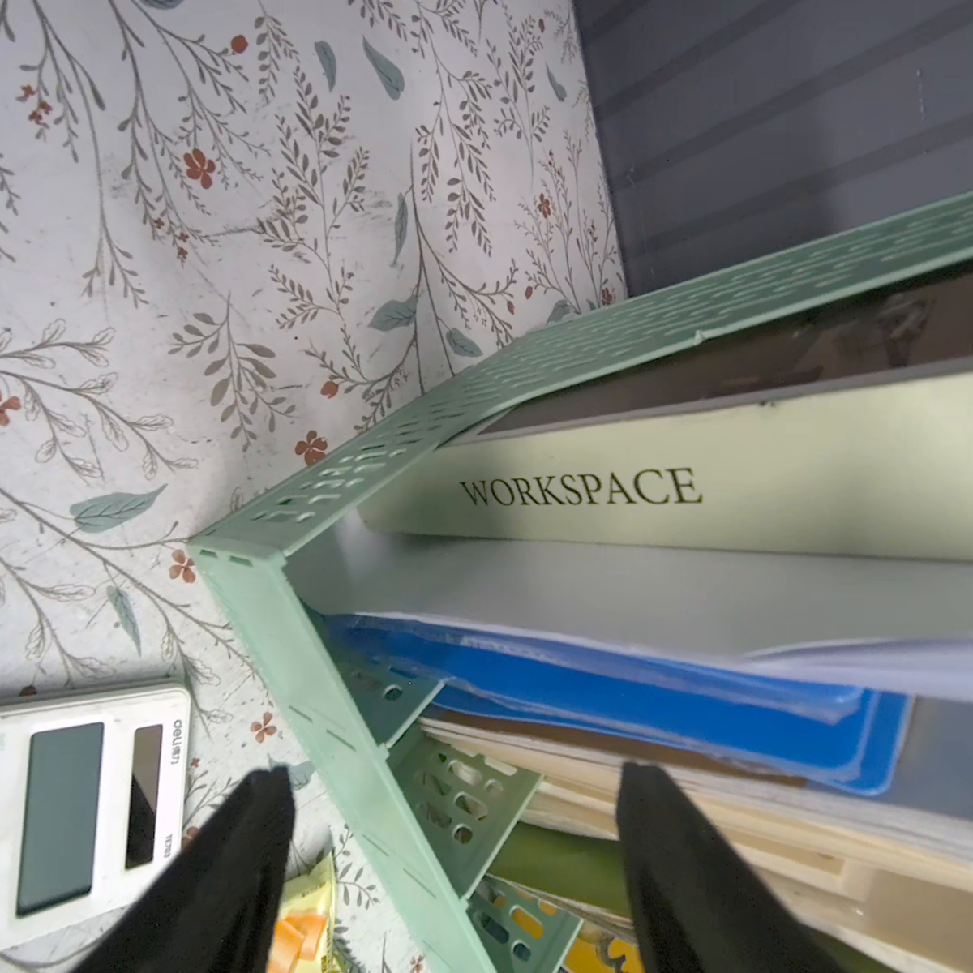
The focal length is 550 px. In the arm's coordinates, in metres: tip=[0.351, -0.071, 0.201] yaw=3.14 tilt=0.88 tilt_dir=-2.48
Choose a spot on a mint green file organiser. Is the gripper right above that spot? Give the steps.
Mint green file organiser: pixel (370, 738)
Spot straight below the gripper: (144, 622)
Gap right in the picture ≈ 0.051 m
Gap up in the picture ≈ -0.034 m
Picture right, in the arm's axes = (cos(yaw), sin(yaw)) = (cos(3.14), sin(3.14)) = (-1.000, 0.002)
Picture up, in the arm's axes = (-sin(yaw), cos(yaw)) = (-0.002, -1.000)
Move = gap right × picture right + gap up × picture up = 0.051 × (-1.000, 0.002) + (-0.034) × (-0.002, -1.000) = (-0.051, 0.034) m
Goal = tip + move = (0.351, -0.071) + (-0.051, 0.034) = (0.300, -0.037) m
Distance to move = √((-0.051)² + 0.034²) = 0.061 m
Lined up (within 0.02 m)? 0.061 ≥ 0.02, so no
